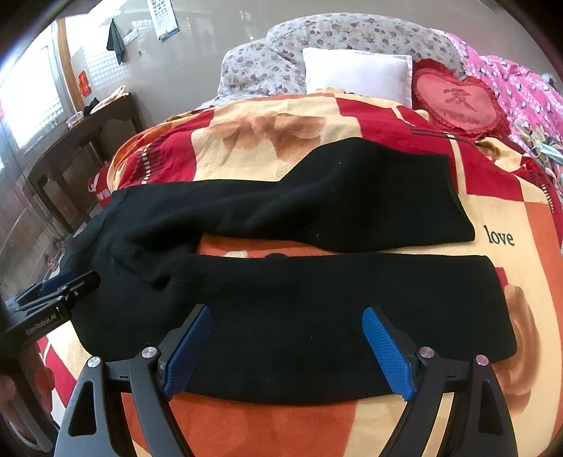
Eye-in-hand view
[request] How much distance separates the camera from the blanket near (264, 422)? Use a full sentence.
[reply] The z-distance from the camera to the blanket near (264, 422) is 11.4 centimetres.
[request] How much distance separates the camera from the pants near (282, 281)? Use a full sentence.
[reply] The z-distance from the camera to the pants near (282, 281) is 17.2 centimetres.
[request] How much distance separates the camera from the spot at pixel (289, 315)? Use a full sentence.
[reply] The z-distance from the camera to the spot at pixel (289, 315) is 15.8 centimetres.
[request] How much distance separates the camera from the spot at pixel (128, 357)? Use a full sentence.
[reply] The z-distance from the camera to the spot at pixel (128, 357) is 14.8 centimetres.
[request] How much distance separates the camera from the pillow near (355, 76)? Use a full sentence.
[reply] The z-distance from the camera to the pillow near (355, 76) is 50.6 centimetres.
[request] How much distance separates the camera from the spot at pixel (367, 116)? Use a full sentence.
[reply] The z-distance from the camera to the spot at pixel (367, 116) is 32.5 centimetres.
